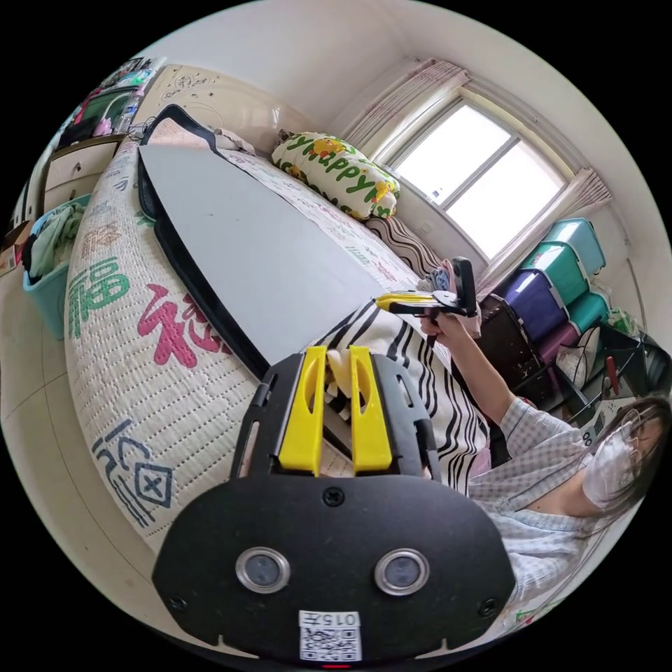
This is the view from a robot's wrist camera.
Q: Pixel (245, 277) — depth?
A: 9 inches
Q: Estimate the distance between the camera and pixel (360, 253).
A: 26 inches
Q: I want to know how far pixel (282, 341) is from the camera.
A: 8 inches
Q: In this photo, does pixel (397, 269) lie less than 53 inches from the point the shot was taken from? Reply YES or NO.
A: YES
